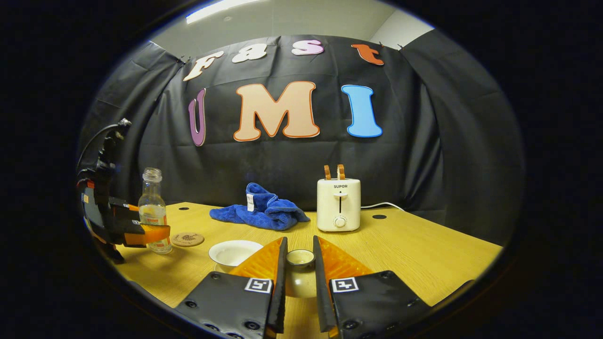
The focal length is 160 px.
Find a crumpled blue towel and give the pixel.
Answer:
(261, 214)

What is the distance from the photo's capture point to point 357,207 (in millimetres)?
383

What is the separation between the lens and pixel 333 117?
0.611 metres

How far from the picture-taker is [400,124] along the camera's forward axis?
0.573m

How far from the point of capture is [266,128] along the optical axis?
0.628 m

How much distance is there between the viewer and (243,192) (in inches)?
26.16

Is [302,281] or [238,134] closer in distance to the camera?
[302,281]

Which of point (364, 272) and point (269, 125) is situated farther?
point (269, 125)

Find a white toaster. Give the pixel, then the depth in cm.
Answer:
(337, 204), 38.8 cm

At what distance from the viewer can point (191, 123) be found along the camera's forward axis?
63.5 centimetres

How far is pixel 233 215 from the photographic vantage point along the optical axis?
510 mm

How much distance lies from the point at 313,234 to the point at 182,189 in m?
0.778

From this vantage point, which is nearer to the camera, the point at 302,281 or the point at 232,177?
the point at 302,281

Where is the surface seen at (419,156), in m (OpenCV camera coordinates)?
(0.550, -0.090, 0.554)

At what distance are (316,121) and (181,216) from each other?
0.735 metres

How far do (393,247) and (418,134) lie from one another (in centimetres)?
61.5

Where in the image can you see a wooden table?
(424, 254)

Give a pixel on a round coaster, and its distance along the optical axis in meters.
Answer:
[187, 238], 0.272 meters

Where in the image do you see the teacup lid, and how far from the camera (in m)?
[300, 278], 0.089 m

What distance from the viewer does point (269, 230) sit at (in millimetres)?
427

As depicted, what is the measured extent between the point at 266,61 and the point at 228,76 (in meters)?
0.234

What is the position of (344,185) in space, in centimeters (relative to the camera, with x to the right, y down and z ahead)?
(11.2, 3.6, 38.1)
